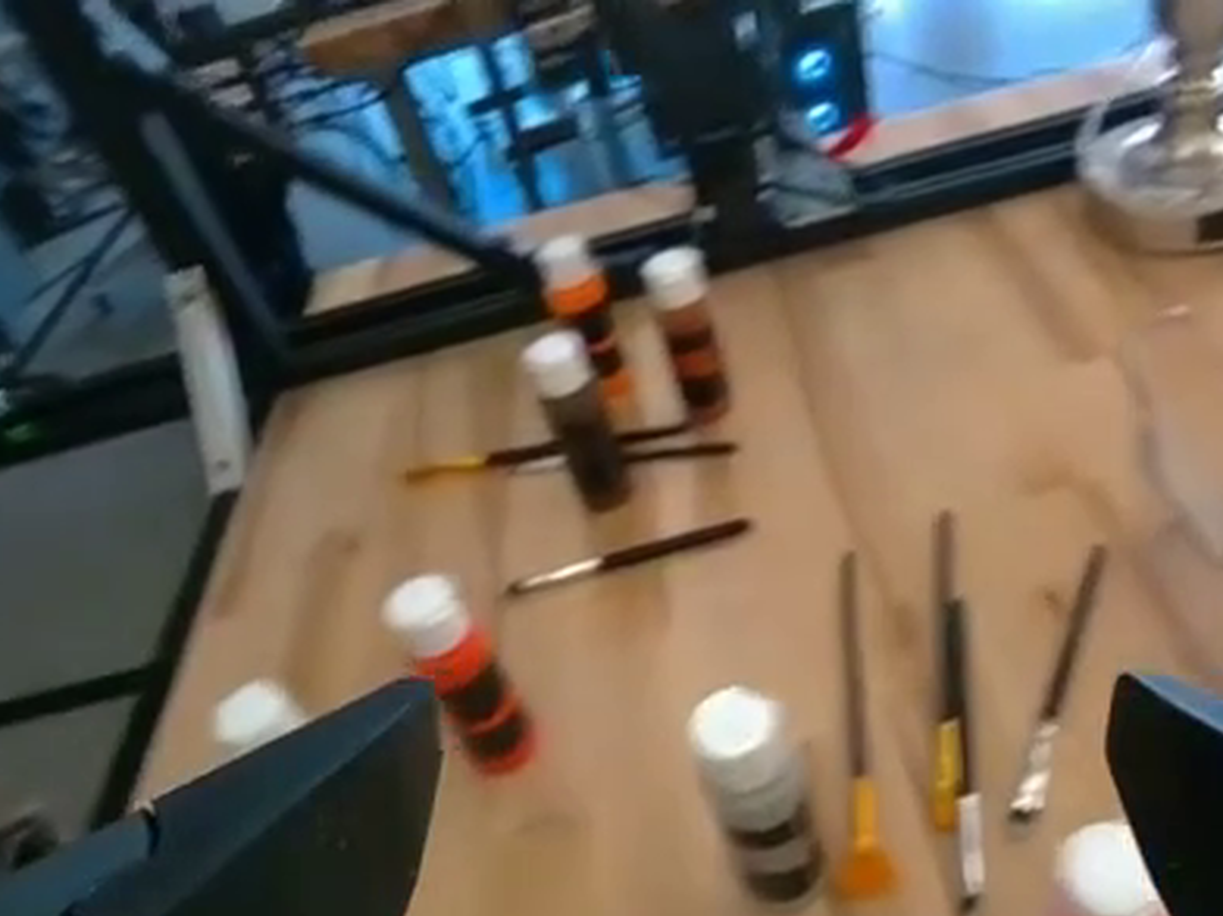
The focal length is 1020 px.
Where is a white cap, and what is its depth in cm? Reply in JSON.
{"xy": [430, 620], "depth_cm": 39.3}
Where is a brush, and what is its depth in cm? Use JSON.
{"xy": [867, 876], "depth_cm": 37.5}
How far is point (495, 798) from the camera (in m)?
0.443
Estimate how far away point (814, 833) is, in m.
0.359
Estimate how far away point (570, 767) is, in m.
0.446
